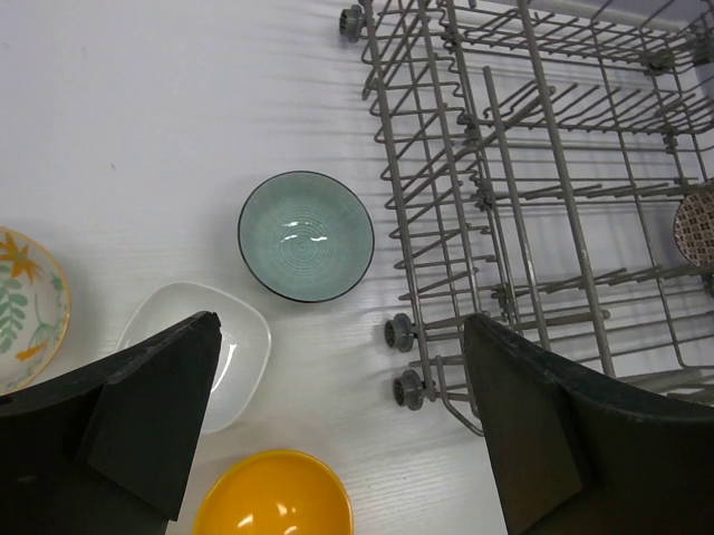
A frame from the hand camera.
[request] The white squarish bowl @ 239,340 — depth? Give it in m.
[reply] 0.360 metres
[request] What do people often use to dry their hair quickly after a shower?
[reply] A hair dryer
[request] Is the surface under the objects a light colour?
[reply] Yes, the surface is whitish.
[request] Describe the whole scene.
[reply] Several bowls in different colours and shapes sit on a pale surface, with a grey wire rack with small wheels to their right. Two dark gripper fingers reach in from the bottom corners.
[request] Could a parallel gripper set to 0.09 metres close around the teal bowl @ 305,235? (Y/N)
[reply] N
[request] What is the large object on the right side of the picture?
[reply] A grey wire dish rack
